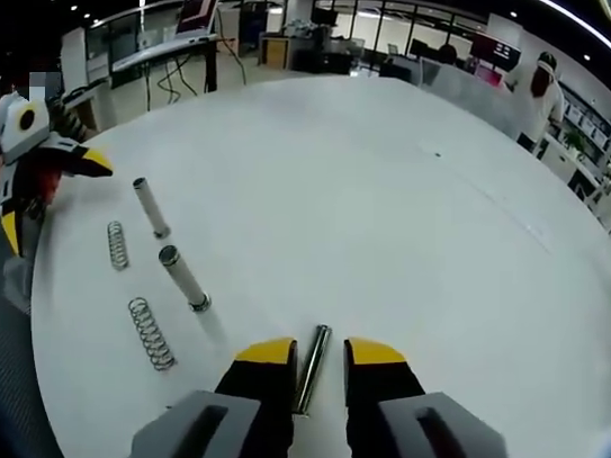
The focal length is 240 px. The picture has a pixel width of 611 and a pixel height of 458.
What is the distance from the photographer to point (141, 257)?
16.9 centimetres

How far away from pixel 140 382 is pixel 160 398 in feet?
0.063

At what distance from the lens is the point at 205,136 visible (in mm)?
320

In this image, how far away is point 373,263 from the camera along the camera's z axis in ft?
0.596

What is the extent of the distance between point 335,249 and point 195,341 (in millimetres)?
126

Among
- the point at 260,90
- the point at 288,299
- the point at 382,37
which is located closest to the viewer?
the point at 288,299

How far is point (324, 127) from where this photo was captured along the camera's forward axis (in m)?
0.356

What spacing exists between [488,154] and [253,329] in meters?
0.569

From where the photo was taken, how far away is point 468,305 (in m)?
0.156

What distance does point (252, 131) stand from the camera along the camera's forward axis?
1.097 feet

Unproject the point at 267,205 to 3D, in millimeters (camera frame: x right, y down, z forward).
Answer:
(-36, -22, 221)

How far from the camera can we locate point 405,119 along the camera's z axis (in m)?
0.441

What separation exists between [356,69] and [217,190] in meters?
5.285

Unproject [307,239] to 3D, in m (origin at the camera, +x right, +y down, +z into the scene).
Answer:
(0.002, 0.008, 0.195)

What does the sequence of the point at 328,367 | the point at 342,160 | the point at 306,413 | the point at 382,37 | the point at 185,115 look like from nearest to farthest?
the point at 306,413 → the point at 328,367 → the point at 342,160 → the point at 185,115 → the point at 382,37

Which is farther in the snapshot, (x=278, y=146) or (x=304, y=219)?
(x=278, y=146)

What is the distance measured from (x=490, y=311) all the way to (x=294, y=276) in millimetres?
172

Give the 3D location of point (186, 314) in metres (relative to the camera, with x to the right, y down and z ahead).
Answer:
(-0.082, 0.058, 0.141)

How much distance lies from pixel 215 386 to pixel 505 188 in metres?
0.477

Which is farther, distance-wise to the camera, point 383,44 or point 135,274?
point 383,44

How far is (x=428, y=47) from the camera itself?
9.975 ft

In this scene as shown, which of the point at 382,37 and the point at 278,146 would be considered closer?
the point at 278,146

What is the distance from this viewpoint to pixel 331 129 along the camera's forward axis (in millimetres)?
351
